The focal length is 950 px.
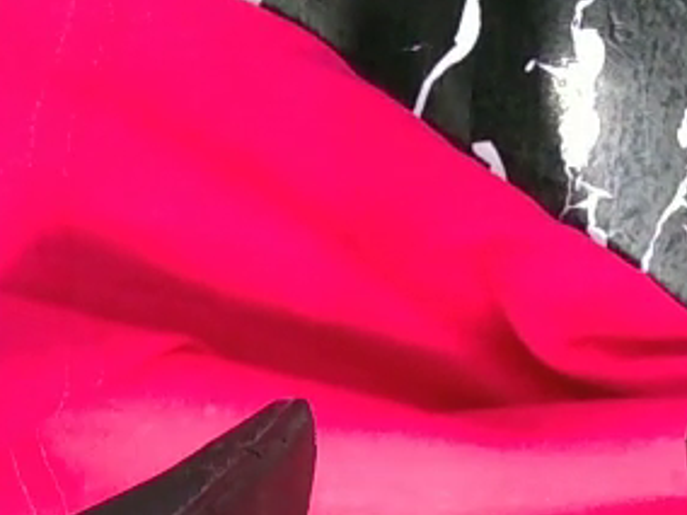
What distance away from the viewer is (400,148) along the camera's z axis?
0.644 ft

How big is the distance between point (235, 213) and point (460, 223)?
0.046 m

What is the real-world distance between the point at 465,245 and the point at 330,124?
37 millimetres

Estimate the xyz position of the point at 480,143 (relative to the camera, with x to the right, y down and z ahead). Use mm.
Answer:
(29, -24, 199)

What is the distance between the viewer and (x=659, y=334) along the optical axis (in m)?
0.202

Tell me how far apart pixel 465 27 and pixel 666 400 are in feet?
0.294

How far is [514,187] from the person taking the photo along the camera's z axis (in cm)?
20.0

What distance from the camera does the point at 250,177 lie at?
0.198 metres

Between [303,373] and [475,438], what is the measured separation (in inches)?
1.57

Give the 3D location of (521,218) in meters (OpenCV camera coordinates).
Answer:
(0.038, -0.008, 0.198)

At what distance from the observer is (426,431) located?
19.0cm

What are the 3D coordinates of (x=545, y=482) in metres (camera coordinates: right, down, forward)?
(0.043, 0.048, 0.195)

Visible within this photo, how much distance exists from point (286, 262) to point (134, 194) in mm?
32

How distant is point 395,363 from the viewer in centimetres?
20.6

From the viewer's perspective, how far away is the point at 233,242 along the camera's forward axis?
19.9cm

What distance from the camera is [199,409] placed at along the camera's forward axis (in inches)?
7.51

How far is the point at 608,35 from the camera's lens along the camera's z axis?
7.47 inches

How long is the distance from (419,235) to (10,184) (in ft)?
0.265
